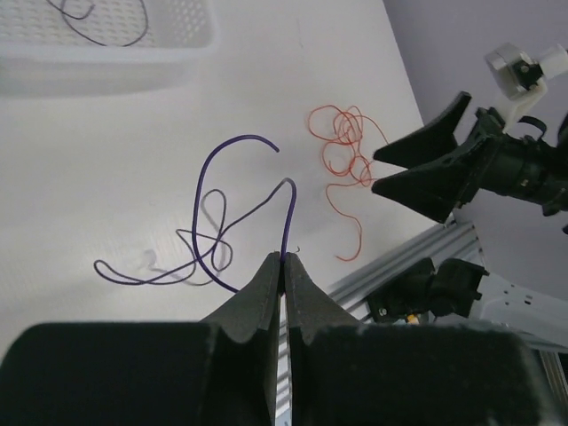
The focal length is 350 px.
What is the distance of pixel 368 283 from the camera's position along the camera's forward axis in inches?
24.35

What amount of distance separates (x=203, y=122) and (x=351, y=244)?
1.048ft

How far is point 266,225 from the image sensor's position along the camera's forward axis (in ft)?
1.73

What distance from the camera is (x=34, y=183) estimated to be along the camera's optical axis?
0.39 m

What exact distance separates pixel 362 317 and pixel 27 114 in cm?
55.5

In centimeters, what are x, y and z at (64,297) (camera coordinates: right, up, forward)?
(-23.0, -8.2, 38.7)

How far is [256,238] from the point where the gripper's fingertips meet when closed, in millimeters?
366

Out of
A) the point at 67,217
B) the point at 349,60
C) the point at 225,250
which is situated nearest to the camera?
the point at 67,217

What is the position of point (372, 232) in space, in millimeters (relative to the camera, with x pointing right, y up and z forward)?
(183, -18, 647)

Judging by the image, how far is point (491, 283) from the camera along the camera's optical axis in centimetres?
52.5

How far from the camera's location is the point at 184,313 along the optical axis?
449 millimetres

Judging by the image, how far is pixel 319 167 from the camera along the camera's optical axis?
602mm

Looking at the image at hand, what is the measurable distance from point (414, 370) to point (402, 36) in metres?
0.98

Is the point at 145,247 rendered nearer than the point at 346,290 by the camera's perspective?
Yes

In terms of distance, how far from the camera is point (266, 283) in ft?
0.34

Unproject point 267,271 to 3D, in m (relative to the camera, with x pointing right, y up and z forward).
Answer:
(-0.002, -0.016, 0.118)

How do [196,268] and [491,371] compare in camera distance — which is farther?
[196,268]

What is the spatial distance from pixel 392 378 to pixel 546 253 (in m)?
0.90

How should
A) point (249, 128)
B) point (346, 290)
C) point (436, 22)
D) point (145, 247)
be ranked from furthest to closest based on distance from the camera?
point (436, 22), point (346, 290), point (249, 128), point (145, 247)

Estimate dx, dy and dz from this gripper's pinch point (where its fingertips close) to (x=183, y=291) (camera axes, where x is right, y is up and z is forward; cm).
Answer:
(-11.5, -7.2, 30.3)

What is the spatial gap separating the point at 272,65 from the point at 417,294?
18.42 inches

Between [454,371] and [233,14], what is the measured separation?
639mm

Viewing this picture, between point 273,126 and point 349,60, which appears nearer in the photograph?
point 273,126

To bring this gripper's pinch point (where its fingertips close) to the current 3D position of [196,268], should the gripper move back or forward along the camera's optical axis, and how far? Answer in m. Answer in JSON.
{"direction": "forward", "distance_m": 0.315}

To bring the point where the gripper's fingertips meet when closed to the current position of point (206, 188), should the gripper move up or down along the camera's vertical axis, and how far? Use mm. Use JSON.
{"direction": "up", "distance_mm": 64}

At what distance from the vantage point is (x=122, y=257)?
0.42 m

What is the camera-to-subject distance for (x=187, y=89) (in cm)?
49.8
